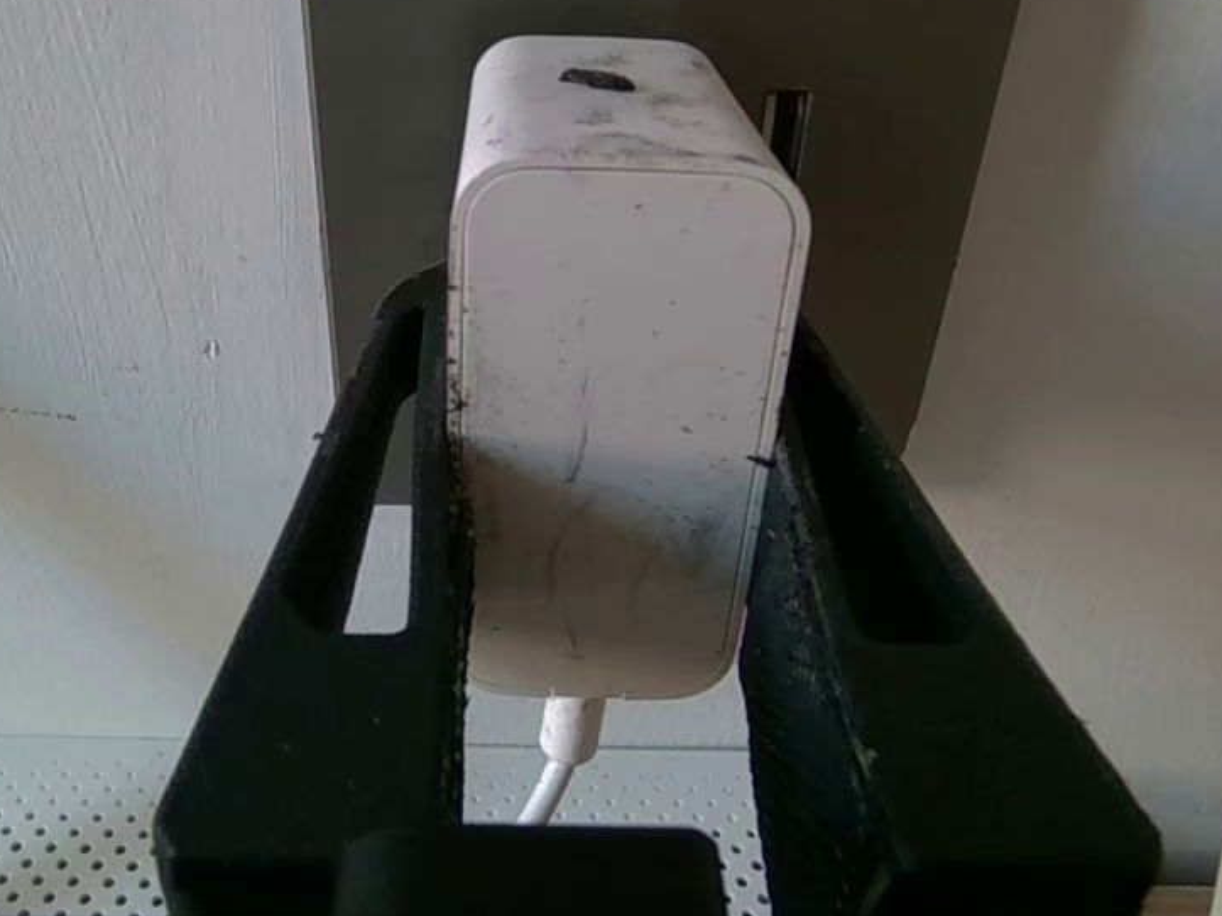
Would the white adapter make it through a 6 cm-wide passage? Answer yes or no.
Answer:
Yes
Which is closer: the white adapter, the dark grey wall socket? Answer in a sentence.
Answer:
In this photo, of the white adapter and the dark grey wall socket, the one closer to the camera is the white adapter.
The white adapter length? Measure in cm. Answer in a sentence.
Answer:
The maximum extent of the white adapter is roughly 7.0 cm.
